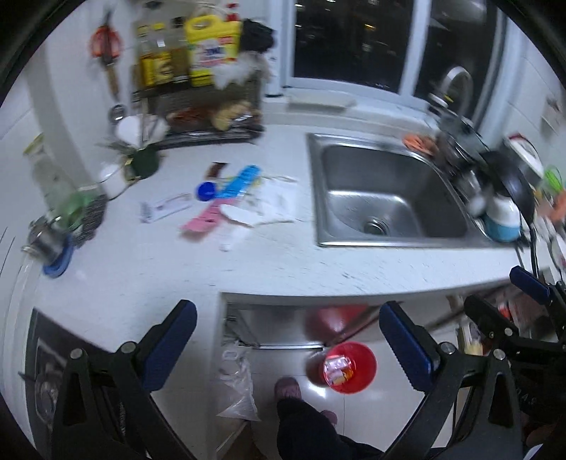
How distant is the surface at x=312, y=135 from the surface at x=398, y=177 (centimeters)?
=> 32.3cm
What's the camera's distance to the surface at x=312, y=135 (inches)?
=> 23.0in
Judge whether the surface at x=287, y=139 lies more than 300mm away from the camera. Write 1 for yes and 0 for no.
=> 1
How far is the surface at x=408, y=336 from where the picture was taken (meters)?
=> 0.071m
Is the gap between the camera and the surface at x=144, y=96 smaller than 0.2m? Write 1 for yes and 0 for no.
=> 0
